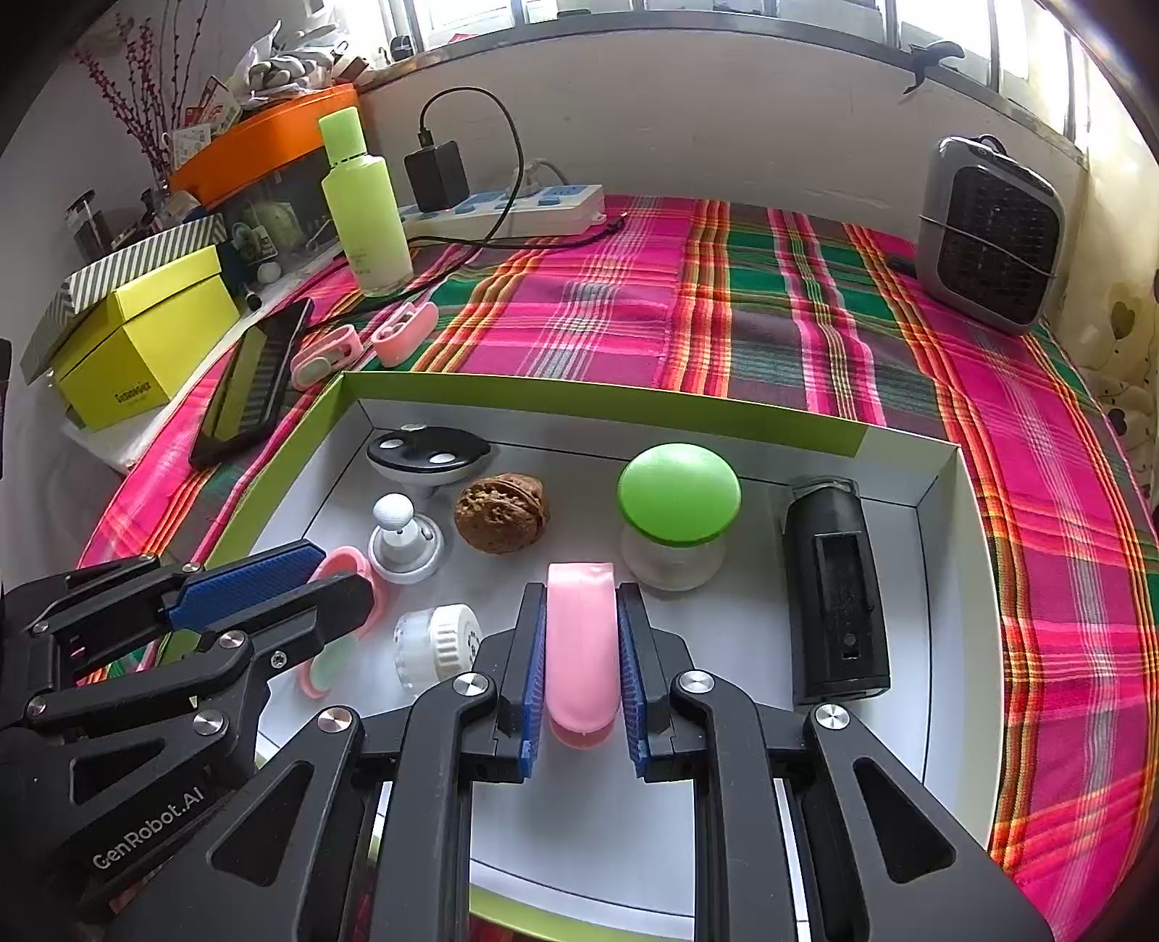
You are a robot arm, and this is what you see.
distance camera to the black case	10 centimetres.
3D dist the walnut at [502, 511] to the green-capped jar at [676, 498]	5 centimetres.
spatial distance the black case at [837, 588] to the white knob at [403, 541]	13 centimetres.
